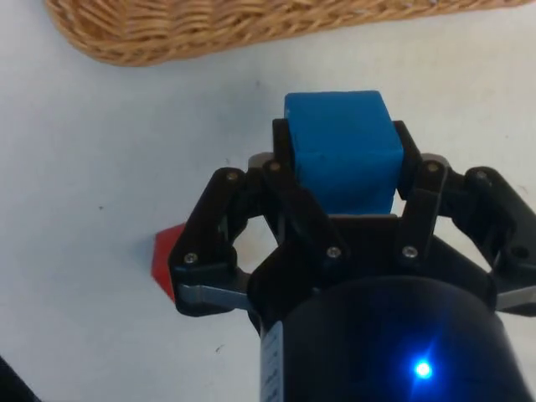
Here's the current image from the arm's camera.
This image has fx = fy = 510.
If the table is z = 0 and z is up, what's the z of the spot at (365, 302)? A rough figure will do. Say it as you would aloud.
Two hundred fifty-six millimetres.

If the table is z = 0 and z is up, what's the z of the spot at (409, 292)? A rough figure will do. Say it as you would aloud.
Two hundred fifty-five millimetres.

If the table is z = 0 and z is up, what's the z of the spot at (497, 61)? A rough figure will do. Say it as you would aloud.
Zero millimetres.

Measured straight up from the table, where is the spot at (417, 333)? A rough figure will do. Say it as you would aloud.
Two hundred sixty-six millimetres.

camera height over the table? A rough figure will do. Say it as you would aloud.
Three hundred twenty-nine millimetres.

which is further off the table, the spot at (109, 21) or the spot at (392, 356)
The spot at (392, 356).

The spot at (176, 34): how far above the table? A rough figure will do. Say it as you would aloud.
Fifty-five millimetres.

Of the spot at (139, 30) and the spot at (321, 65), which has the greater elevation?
The spot at (139, 30).

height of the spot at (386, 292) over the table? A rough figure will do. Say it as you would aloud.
Two hundred fifty-four millimetres.

